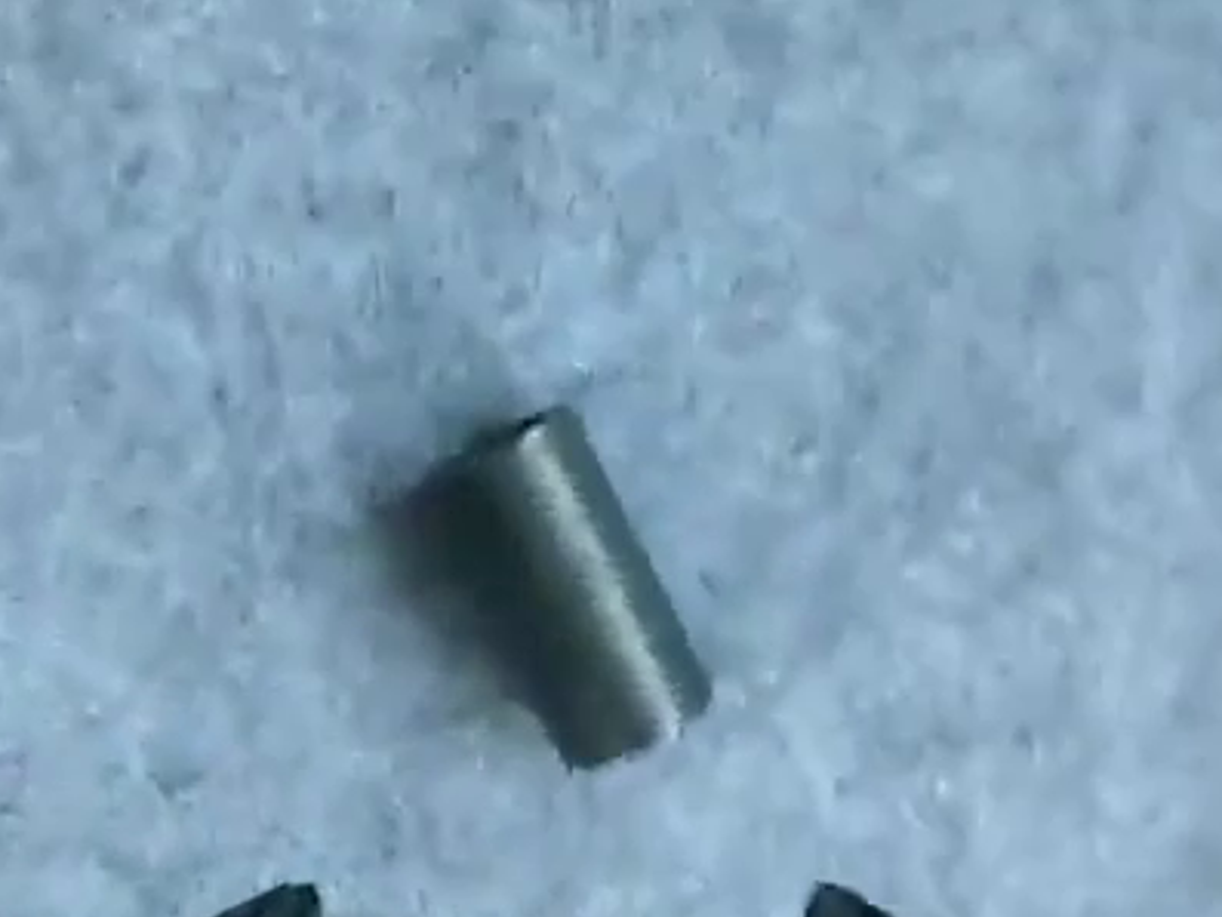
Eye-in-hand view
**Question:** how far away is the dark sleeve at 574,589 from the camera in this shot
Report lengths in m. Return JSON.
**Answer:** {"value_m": 0.146}

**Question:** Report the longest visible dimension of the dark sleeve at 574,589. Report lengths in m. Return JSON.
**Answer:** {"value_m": 0.037}

